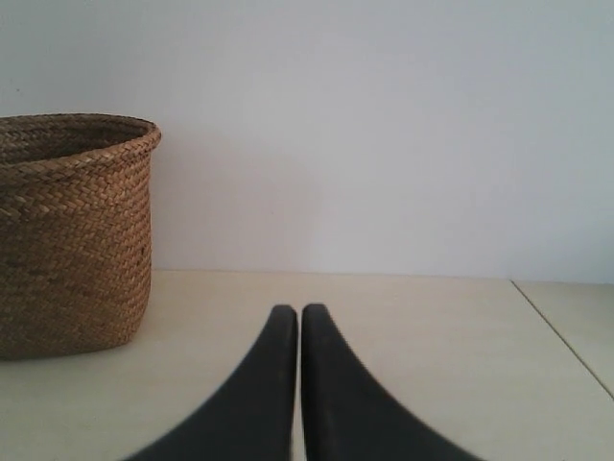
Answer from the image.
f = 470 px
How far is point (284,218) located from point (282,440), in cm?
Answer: 65 centimeters
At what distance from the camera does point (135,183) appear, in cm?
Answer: 52 centimeters
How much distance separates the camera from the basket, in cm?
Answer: 48 centimeters
